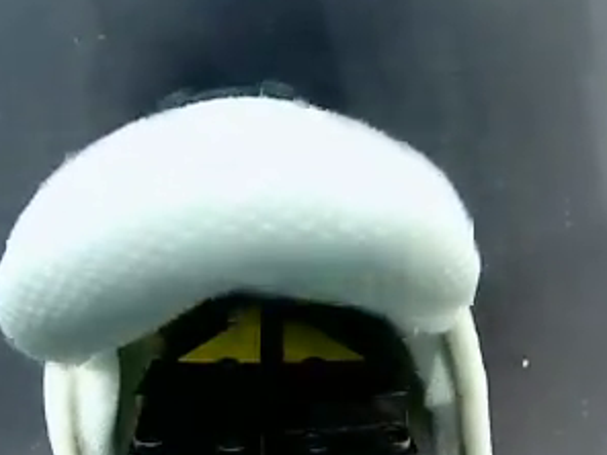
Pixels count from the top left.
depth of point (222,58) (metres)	0.147
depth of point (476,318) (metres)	0.160
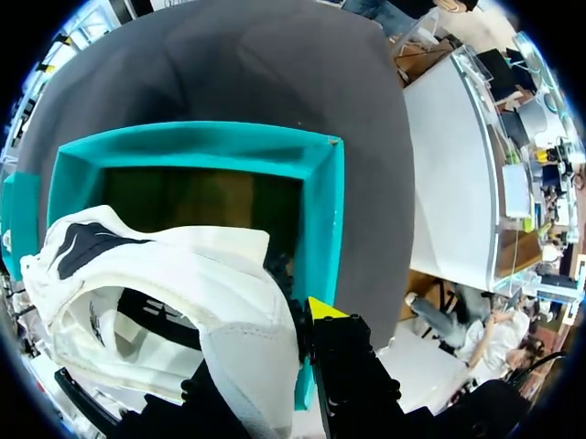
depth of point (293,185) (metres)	0.282
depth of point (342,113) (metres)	0.303
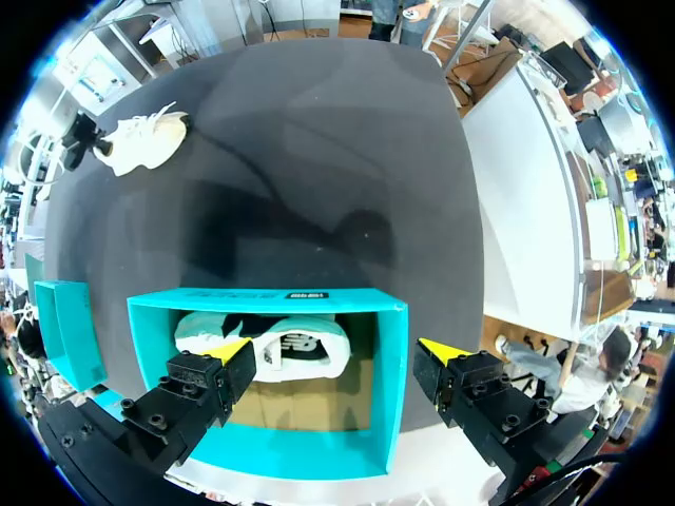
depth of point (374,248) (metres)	0.368
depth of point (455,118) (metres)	0.386
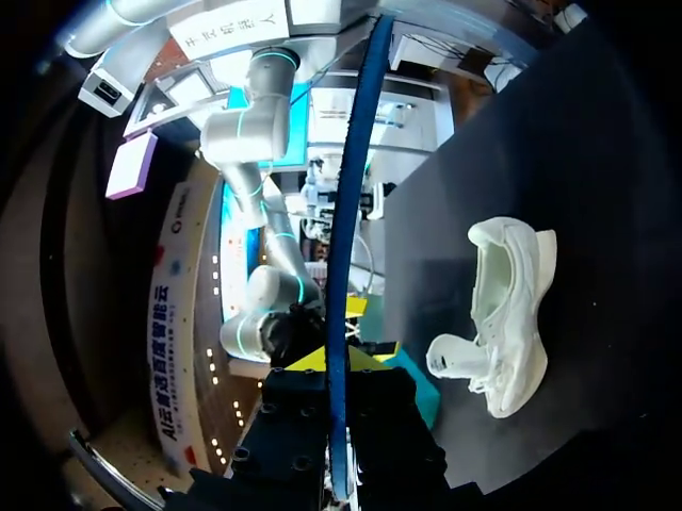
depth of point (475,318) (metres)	0.232
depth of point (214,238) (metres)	6.234
